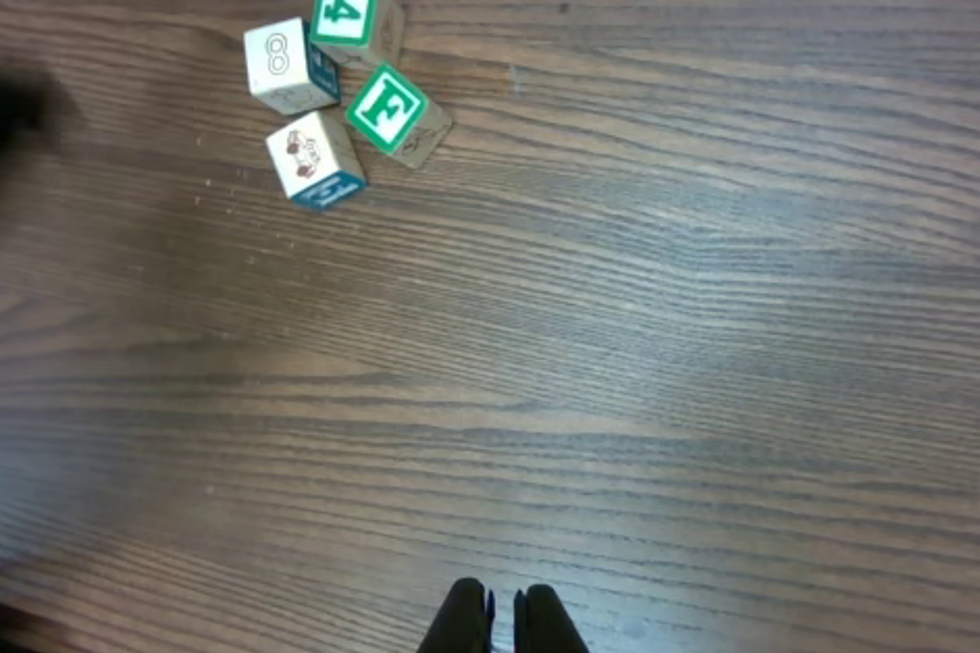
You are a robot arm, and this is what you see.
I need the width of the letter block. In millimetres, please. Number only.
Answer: 40
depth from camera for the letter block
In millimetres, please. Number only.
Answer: 295
